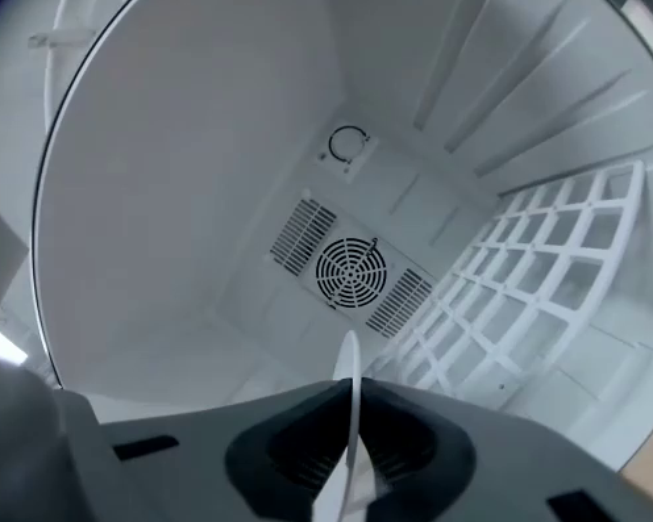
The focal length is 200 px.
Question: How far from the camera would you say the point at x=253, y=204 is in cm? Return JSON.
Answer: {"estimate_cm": 22.5}

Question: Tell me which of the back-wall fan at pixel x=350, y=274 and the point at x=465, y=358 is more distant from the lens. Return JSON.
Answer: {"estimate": "back-wall fan at pixel x=350, y=274"}

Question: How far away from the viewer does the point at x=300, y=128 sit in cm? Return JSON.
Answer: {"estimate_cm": 19.7}

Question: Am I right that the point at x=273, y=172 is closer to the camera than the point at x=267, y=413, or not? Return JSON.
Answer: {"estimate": false}

